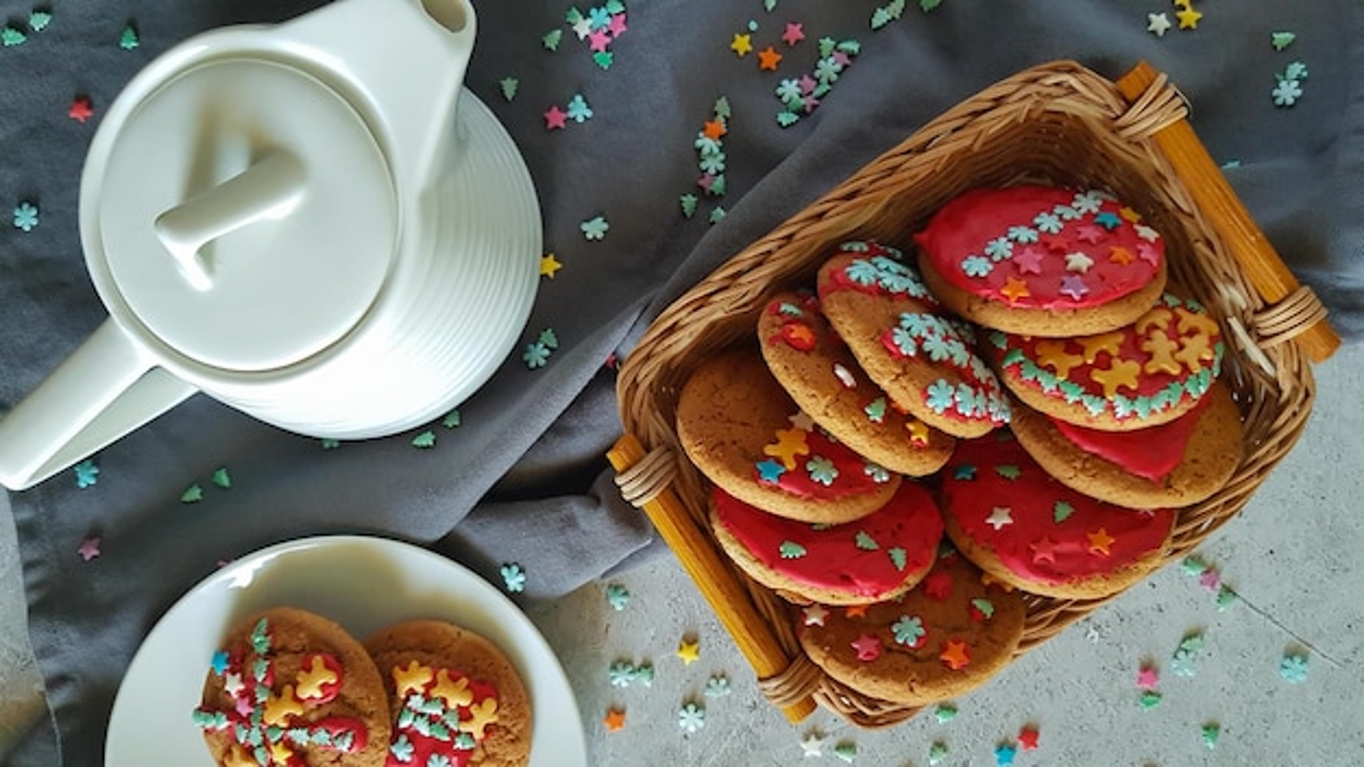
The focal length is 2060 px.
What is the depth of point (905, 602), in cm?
61.2
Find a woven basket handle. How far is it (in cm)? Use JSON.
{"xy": [1234, 221], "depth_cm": 57.9}
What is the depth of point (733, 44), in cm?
66.9
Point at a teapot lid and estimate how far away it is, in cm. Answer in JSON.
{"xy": [240, 212], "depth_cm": 51.9}
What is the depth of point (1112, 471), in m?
0.587
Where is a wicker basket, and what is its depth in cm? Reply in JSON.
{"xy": [903, 205], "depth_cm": 61.8}
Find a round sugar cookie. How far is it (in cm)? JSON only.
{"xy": [1042, 260], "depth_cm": 58.2}
